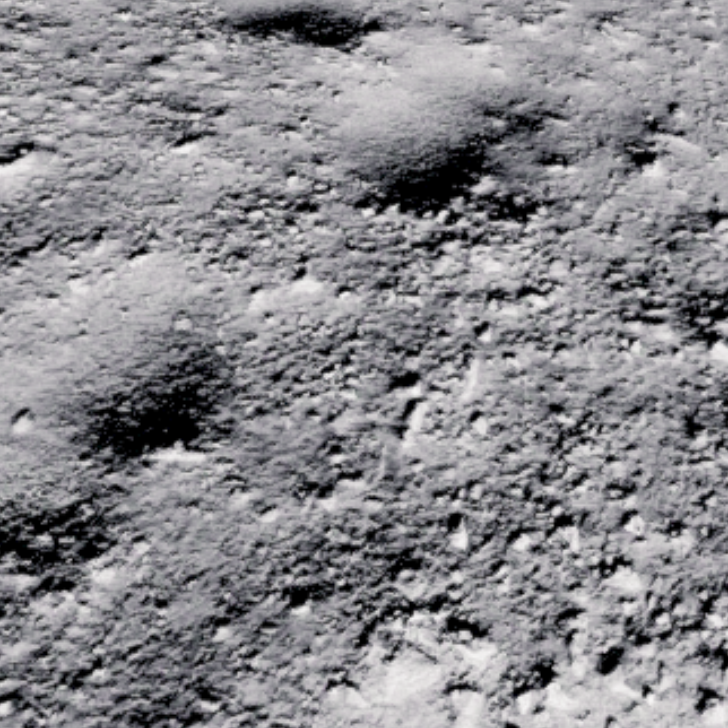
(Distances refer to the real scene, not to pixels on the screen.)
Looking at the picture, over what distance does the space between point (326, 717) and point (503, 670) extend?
393 mm

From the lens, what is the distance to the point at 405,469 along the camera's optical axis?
6.20ft

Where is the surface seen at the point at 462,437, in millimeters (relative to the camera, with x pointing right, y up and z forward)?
(252, -182, 1975)

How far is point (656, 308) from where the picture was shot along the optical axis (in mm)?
2379

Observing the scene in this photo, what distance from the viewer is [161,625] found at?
1.57m

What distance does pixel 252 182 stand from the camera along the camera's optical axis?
2.40 m

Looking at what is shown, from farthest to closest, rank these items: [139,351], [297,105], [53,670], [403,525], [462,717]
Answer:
[297,105], [139,351], [403,525], [462,717], [53,670]

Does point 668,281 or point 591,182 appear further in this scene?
point 591,182

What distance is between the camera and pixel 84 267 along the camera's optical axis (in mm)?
2059

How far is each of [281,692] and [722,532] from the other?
1.16 metres

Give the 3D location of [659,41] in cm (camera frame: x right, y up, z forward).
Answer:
(141, 156, 347)

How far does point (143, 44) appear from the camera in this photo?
2.75 m

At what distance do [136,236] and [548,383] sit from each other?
1304 mm

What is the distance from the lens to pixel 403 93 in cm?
287

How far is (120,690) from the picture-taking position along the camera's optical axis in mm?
1490

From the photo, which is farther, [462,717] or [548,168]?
[548,168]

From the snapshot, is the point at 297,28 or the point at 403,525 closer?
the point at 403,525

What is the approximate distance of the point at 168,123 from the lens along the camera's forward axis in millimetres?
2497

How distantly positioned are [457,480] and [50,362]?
1102mm

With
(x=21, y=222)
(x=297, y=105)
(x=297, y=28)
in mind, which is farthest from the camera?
(x=297, y=28)

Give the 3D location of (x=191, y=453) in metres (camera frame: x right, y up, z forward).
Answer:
(-0.44, -0.21, 1.81)

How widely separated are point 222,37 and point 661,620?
101 inches

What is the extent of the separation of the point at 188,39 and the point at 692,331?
2.18 metres
